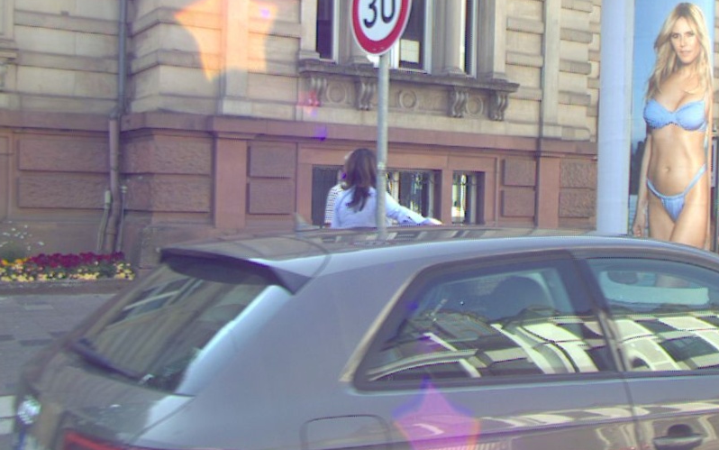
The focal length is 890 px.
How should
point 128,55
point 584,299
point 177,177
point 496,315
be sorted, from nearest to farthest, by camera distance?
point 584,299
point 496,315
point 177,177
point 128,55

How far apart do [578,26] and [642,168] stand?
5.93 meters

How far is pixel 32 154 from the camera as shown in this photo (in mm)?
11488

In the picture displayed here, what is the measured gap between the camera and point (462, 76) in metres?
12.9

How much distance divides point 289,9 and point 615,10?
4.43 metres

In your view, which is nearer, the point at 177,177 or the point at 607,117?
the point at 607,117

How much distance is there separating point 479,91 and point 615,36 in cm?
413

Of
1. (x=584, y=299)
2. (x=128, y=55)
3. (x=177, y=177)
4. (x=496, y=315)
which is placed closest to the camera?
(x=584, y=299)

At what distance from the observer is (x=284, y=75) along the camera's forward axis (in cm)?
1181

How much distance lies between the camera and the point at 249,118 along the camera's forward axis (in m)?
11.3

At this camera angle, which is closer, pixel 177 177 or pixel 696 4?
pixel 696 4

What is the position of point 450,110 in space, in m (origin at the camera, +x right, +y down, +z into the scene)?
(1.35, -1.62, 13.03)

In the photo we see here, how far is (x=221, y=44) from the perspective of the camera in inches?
444

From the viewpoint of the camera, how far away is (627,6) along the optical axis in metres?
9.29

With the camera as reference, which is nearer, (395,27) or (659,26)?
(395,27)

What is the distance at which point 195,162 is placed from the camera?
36.9 ft

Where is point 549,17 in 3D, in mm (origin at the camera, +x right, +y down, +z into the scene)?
(3005, -3150, 13969)

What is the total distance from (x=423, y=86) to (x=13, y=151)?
5684 millimetres

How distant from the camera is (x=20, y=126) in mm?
11460

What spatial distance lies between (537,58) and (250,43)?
484 cm

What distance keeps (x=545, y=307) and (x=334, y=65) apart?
9.44 m

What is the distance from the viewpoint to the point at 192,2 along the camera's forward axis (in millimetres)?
11303

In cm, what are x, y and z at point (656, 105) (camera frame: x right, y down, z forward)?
(309, -120, 918)
